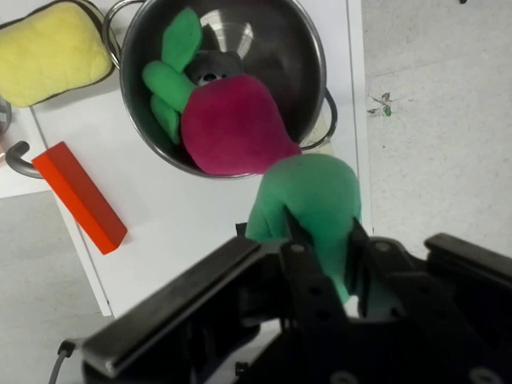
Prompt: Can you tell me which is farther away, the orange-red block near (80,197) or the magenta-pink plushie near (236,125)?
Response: orange-red block

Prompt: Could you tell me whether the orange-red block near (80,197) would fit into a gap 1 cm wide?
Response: no

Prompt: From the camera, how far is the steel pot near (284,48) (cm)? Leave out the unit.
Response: 25.0

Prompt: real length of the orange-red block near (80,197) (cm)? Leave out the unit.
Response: 8.9

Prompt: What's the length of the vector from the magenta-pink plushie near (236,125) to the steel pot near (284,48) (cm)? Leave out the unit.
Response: 7.0

